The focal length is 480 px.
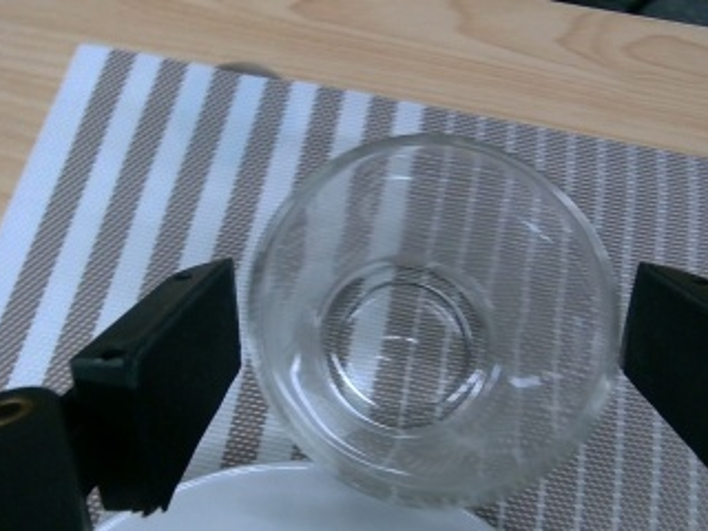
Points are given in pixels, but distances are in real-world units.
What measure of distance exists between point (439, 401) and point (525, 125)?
12.0 centimetres

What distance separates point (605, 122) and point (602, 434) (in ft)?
0.416

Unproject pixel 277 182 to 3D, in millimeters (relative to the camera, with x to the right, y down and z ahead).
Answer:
(-30, -33, 193)

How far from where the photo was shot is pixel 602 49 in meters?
0.208

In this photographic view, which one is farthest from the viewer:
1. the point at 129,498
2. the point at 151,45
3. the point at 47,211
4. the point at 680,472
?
the point at 151,45

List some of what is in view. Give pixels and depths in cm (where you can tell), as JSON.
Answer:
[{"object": "mat", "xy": [136, 175], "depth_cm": 19.6}, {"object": "clear glass", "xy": [430, 317]}]

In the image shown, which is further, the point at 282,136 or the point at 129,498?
the point at 282,136

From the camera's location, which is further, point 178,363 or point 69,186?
point 69,186

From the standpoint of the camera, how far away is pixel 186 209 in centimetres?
19.1

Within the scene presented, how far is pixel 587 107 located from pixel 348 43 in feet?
0.352

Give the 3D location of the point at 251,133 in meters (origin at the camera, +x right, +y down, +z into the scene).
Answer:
(-0.042, -0.054, 0.200)

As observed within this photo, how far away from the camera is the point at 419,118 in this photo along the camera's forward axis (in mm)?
200

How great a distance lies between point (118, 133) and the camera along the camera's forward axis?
201mm

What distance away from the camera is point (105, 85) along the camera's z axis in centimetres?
20.7

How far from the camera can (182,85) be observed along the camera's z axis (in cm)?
20.7

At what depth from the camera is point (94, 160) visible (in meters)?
0.198

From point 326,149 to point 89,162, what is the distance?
0.095m

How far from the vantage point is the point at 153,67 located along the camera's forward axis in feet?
0.687
